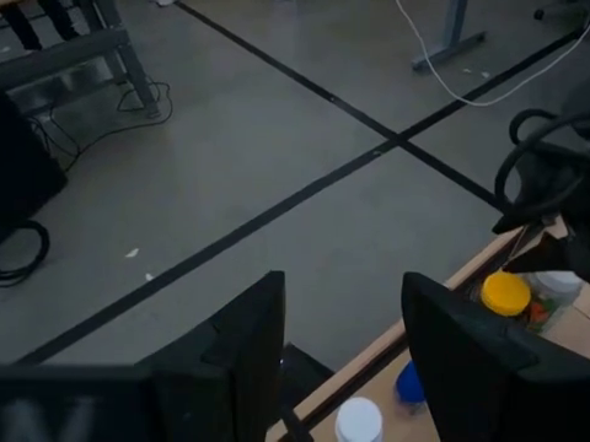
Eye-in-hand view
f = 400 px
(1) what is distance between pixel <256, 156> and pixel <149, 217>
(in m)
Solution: 0.64
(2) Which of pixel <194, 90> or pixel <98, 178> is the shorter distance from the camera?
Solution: pixel <98, 178>
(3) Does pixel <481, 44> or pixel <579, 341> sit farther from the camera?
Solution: pixel <481, 44>
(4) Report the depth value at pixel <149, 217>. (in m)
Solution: 1.96
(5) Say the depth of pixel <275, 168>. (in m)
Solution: 2.12
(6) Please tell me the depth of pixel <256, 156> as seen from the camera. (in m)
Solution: 2.20
